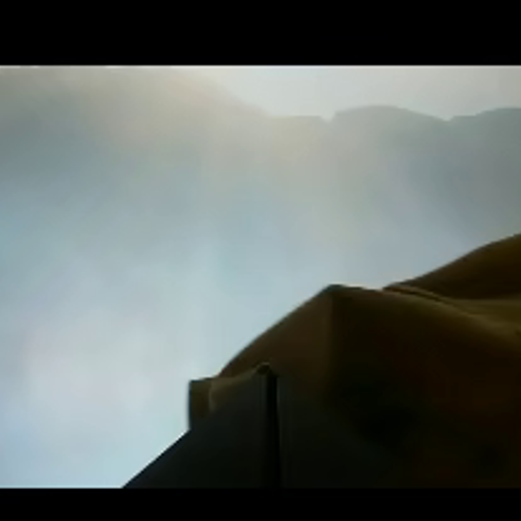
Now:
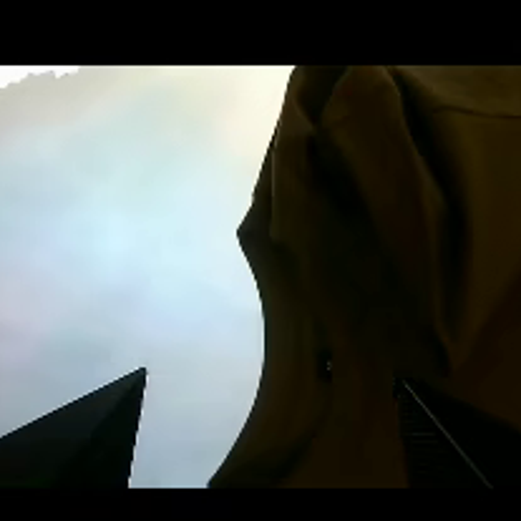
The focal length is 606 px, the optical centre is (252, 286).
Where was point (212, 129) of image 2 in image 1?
[139, 108]
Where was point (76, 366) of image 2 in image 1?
out of view
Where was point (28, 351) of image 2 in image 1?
out of view
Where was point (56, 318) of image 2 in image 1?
out of view
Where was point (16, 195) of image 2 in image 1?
out of view
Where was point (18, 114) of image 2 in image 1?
out of view
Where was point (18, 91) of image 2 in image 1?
out of view
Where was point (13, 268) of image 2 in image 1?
out of view
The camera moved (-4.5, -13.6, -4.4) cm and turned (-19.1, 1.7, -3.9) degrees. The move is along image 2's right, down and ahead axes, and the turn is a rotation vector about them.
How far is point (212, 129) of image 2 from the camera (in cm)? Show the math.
Match in image 1: (139, 108)
Lens distortion: small
With the camera's turn undone = (139, 108) rotated by (19.1, -1.7, 3.9) degrees = (120, -158)
Disparity in y = -158 - 129 = -287 px
Pixels from centre = -158 - 286 = -444 px
Depth = (focal length × move down - pixels from centre × move ahead) / disparity = (606 × (-13.6) - (-444) × (-4.4)) / (-287) = (-8241.6 - 1953.6) / (-287) = -10195.2 / (-287) = 35.5 cm
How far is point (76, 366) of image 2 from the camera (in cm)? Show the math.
Match in image 1: out of view, so can't triangulate
Depth by eye ≈ 32.4 cm
